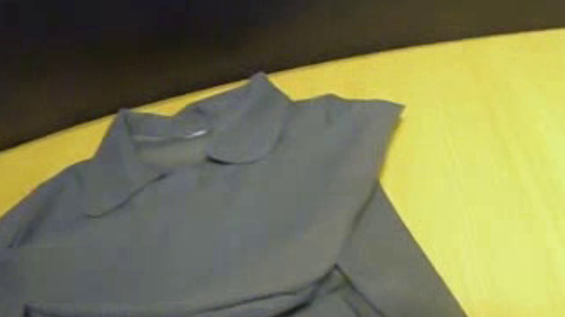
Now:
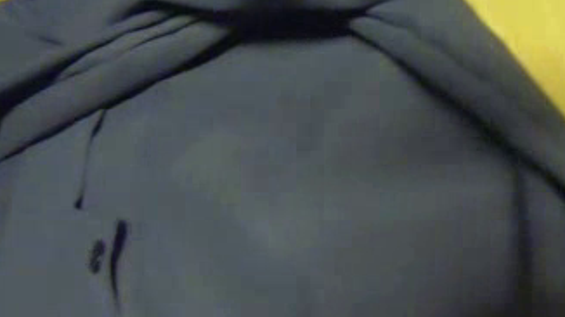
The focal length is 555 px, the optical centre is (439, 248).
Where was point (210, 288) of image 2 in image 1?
out of view
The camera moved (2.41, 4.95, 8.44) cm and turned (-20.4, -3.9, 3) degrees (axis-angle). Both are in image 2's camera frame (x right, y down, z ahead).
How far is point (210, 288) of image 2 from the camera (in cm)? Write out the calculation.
In image 1: out of view, so can't triangulate
Depth by eye ≈ 18.0 cm
